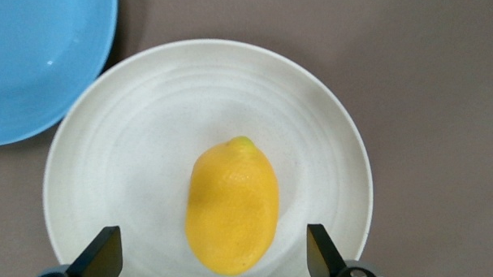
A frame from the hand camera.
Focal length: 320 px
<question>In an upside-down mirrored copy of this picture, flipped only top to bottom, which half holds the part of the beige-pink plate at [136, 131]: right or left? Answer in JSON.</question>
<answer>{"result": "left"}</answer>
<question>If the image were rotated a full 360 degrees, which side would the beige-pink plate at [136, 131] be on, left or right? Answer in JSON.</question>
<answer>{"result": "left"}</answer>
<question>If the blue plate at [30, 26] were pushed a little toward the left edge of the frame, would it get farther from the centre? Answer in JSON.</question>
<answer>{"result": "yes"}</answer>
